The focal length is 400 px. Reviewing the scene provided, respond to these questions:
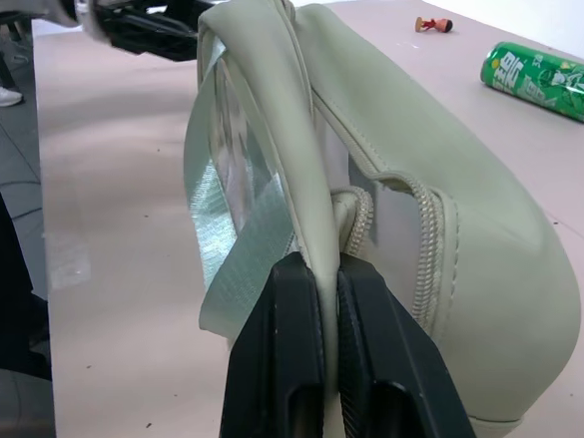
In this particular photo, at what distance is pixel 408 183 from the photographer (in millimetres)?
100

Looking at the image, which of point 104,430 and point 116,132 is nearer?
point 104,430

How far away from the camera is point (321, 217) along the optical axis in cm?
8.7

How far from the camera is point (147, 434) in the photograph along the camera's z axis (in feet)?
0.629

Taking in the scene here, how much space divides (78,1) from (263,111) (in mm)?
297

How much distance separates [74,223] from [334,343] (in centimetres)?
28.5

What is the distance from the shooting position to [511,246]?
0.095 meters

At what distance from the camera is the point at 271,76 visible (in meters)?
0.112

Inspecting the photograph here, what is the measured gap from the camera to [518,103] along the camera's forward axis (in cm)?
49.6

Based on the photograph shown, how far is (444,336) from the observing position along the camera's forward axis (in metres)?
0.089

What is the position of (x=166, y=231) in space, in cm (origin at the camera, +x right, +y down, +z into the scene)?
(-9.5, 1.0, 29.7)

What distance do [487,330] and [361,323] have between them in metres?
0.041

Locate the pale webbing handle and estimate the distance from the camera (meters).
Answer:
(304, 183), 0.092 meters

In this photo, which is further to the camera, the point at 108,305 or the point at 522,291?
the point at 108,305

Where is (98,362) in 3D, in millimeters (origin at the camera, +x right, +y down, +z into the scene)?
(-109, 81, 217)

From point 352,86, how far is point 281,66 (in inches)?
1.31

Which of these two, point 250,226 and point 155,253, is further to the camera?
point 155,253

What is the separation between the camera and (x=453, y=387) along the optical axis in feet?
0.201
